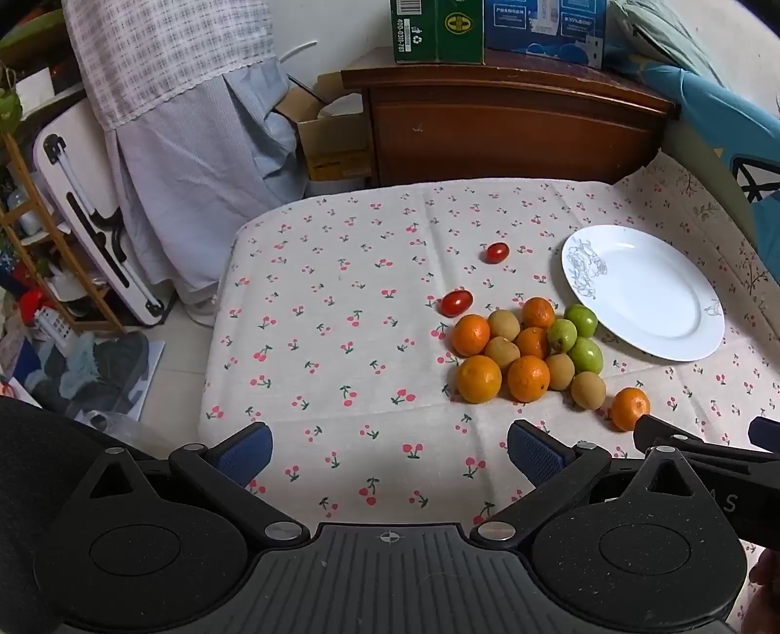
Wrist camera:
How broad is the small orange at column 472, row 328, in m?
~0.028 meters
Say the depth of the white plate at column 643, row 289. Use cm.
~31.9 centimeters
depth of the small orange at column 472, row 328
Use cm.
~27.7 centimeters
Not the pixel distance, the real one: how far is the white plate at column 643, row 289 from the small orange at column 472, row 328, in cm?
~21.5 centimeters
